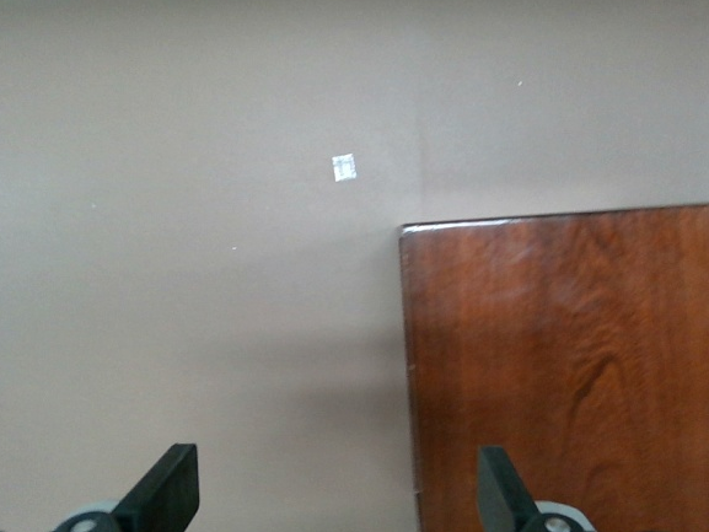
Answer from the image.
How far off is pixel (246, 227) from whoever took this picture?
[a] 1.27 m
[b] 0.86 m
[c] 0.40 m
[d] 0.59 m
[d]
How far would I have to move to get from pixel (229, 317) to pixel (178, 450) in a straight line?
[a] 0.23 m
[b] 0.06 m
[c] 0.46 m
[d] 0.12 m
[c]
dist pixel (106, 274) to pixel (291, 57)?
[a] 0.23 m
[b] 0.15 m
[c] 0.10 m
[d] 0.35 m
[d]
Let me check the distance from pixel (419, 434) to pixel (246, 227).
[a] 0.04 m
[b] 0.33 m
[c] 0.08 m
[d] 0.16 m
[b]
Please tell me the depth of pixel (178, 450) as seen from the camera.
[a] 0.06 m
[b] 0.15 m
[c] 0.09 m
[b]
